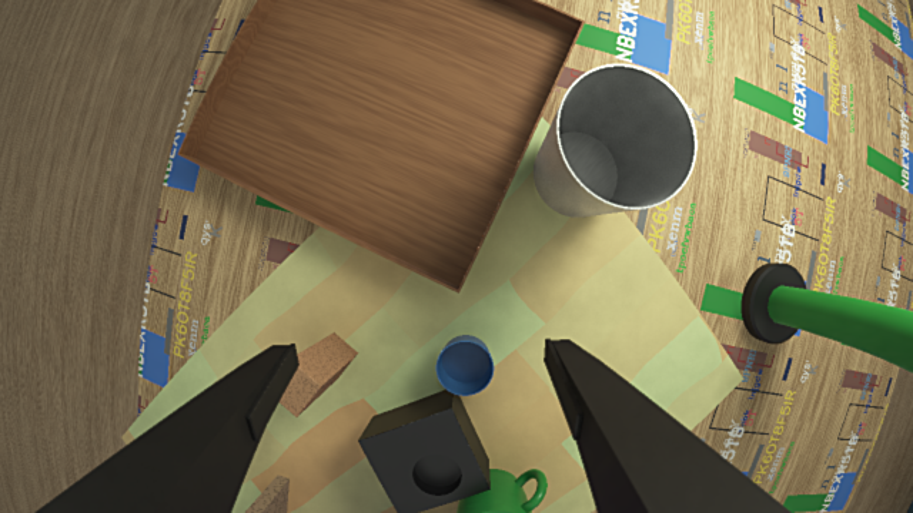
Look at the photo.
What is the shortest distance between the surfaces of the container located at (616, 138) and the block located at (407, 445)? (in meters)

0.195

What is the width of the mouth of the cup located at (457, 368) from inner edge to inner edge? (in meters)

0.050

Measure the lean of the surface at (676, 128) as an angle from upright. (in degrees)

2

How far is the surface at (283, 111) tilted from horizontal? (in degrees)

0

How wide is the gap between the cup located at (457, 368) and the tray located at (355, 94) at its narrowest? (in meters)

0.042

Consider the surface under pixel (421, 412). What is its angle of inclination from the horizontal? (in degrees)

89

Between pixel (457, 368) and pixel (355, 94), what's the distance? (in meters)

0.292

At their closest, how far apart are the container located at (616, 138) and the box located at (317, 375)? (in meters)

0.232

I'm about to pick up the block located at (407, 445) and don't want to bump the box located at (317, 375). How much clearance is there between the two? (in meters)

0.053

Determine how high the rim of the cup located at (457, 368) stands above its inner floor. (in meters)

0.031

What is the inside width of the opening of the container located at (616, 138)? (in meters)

0.095

